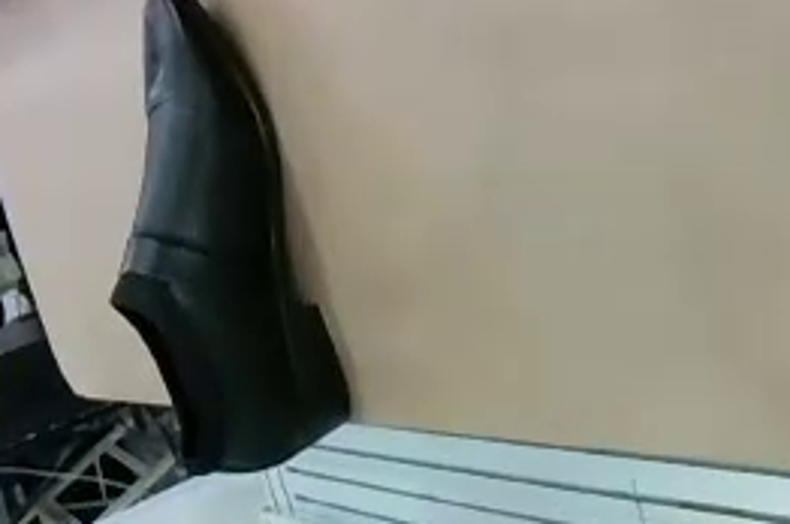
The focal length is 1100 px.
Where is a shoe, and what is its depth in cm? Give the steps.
Pixel: (206, 287)
Opposite edges: (129, 252), (283, 209)
Apparent size = √((283 - 129)² + (252 - 209)²) = 160 px
True size ≈ 8.8 cm
Depth = focal length × true size / apparent size = 1100 × 8.8 / 160 = 60.5 cm
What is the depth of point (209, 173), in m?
0.55
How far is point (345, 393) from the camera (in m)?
0.62
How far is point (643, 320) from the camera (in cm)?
43.5
